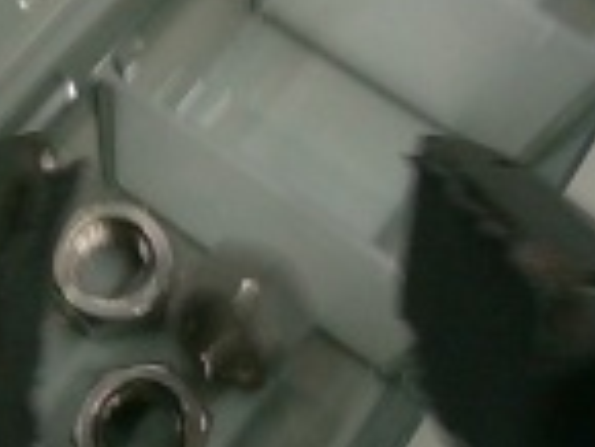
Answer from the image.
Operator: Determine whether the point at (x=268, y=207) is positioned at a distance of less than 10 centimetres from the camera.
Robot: no
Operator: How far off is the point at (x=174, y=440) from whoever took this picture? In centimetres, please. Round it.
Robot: roughly 14 centimetres
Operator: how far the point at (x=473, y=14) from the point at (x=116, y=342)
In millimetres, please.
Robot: roughly 82 millimetres
